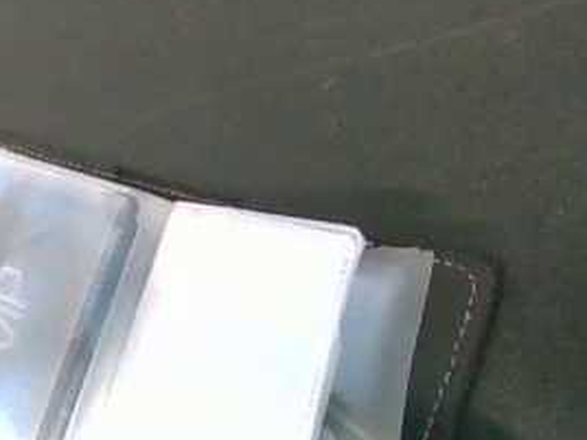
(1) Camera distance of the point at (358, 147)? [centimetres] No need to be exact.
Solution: 19cm
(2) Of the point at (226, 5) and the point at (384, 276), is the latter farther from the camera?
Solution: no
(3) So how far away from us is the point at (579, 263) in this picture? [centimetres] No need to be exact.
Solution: 16cm
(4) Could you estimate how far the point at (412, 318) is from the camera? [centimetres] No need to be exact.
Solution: 16cm
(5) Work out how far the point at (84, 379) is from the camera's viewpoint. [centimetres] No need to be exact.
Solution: 19cm
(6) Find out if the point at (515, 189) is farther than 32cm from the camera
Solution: no
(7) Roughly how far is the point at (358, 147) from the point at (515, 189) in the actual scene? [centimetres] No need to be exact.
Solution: 4cm
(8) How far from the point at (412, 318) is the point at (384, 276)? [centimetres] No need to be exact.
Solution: 1cm
